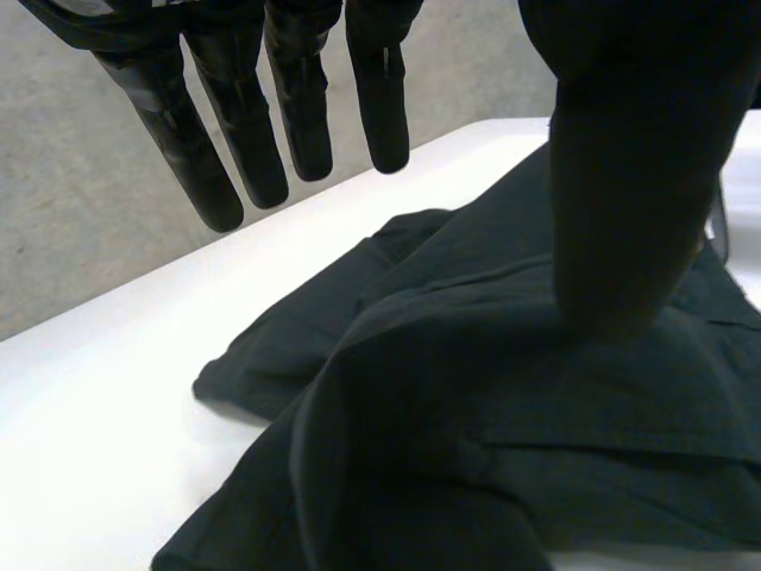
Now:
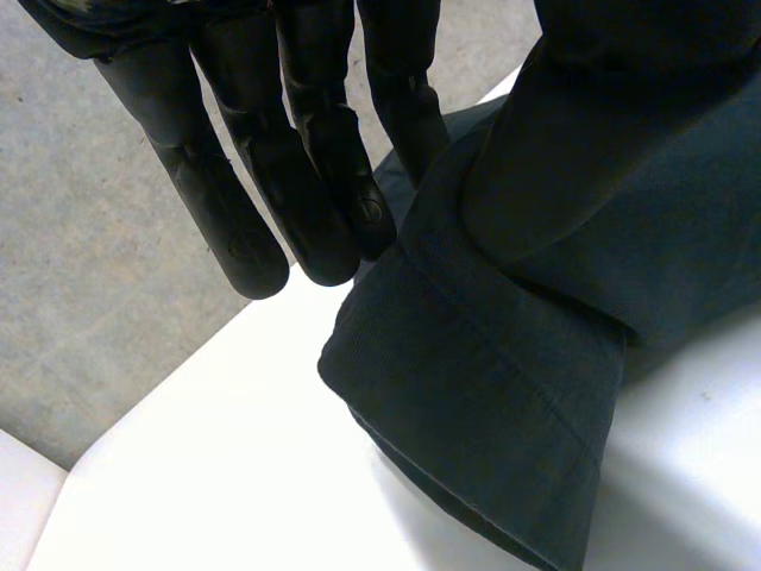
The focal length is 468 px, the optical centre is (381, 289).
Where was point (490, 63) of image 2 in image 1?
[357, 154]
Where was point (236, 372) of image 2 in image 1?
[12, 393]
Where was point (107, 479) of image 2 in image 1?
out of view
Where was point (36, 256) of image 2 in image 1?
out of view
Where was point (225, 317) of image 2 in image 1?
[20, 325]
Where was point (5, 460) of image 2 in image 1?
out of view
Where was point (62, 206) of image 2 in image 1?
out of view
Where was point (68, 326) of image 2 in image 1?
out of view
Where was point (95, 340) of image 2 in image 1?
out of view
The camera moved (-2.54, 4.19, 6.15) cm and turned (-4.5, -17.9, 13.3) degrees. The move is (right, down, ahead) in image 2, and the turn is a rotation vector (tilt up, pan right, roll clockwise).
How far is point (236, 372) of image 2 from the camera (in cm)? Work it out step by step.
Same point in image 1: (12, 393)
Lens distortion: small
Corrected for the turn = (12, 393) rotated by (4.5, 17.9, -13.3) degrees = (233, 395)
Shift in y = 395 - 372 = 23 px
Pixels from centre = 395 - 289 = 106 px
Depth = (focal length * move down - pixels from centre * move ahead) / shift = (468 * 4.19 - 106 * 6.15) / 23 = (1960.92 - 651.9) / 23 = 1309.02 / 23 = 56.9 cm
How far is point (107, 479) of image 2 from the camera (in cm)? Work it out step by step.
Same point in image 1: out of view, so can't triangulate
Depth ~ 54.5 cm
